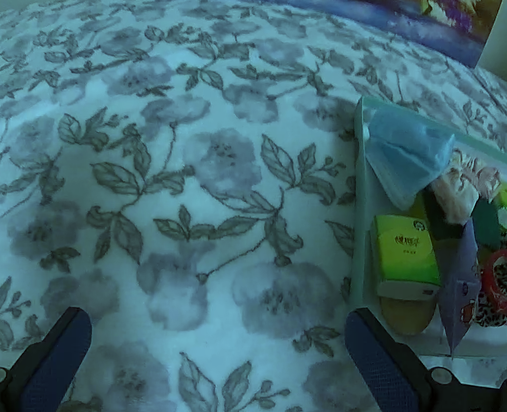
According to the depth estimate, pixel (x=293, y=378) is 0.186 m from the camera.
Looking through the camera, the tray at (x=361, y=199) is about 0.233 m away.
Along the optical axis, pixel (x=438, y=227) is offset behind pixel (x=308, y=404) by 0.043 m.
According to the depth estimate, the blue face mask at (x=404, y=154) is 0.235 m from the camera.
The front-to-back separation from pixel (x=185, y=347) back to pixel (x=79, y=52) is 0.149 m.
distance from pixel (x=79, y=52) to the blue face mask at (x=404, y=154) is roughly 0.410 m
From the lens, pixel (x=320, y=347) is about 0.198 m away.
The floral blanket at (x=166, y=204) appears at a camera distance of 0.238 m.
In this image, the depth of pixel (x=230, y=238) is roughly 0.231 m.
